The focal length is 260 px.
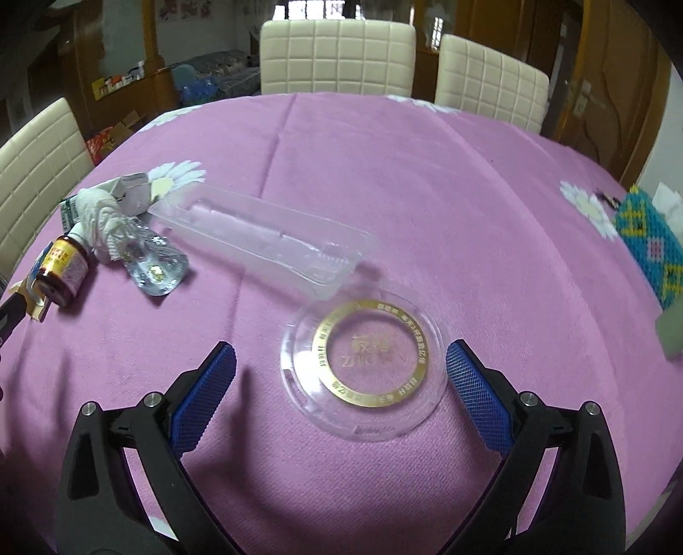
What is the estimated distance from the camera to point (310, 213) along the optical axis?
192 millimetres

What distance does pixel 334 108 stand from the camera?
0.367 meters

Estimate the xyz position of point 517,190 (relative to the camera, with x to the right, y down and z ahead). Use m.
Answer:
(0.206, -0.098, 0.246)

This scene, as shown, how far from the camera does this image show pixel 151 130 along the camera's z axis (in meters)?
0.360

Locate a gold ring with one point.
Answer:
(365, 357)

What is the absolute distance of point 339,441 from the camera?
10.0 centimetres

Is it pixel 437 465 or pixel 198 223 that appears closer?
pixel 437 465

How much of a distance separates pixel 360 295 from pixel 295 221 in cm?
7.6

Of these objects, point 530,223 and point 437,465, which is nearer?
point 437,465

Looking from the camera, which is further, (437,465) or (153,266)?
(153,266)

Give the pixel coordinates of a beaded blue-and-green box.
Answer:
[649, 239]

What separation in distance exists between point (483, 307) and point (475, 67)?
0.697m

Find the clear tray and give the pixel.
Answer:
[265, 235]

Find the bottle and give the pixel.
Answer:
[62,267]

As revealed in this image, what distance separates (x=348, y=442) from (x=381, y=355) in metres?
0.046

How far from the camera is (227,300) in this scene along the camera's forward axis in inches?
5.59

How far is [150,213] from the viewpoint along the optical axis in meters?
0.187

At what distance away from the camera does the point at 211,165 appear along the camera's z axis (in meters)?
0.240

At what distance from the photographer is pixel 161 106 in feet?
4.656

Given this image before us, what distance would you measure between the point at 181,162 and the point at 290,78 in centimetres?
43.6

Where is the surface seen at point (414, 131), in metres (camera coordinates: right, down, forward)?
(0.103, -0.202, 0.321)
